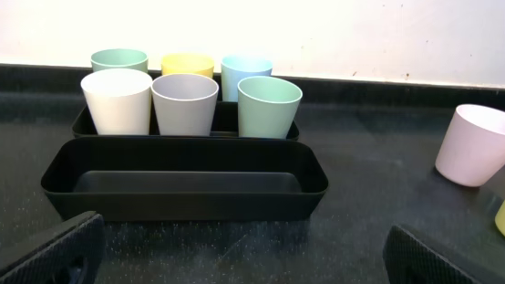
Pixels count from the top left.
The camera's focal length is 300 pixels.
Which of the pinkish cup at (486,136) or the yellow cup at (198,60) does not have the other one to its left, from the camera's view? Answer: the yellow cup
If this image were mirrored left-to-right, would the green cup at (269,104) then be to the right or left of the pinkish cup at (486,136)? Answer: right
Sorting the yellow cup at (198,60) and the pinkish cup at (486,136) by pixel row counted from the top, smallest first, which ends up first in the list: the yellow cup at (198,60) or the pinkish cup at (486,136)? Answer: the yellow cup
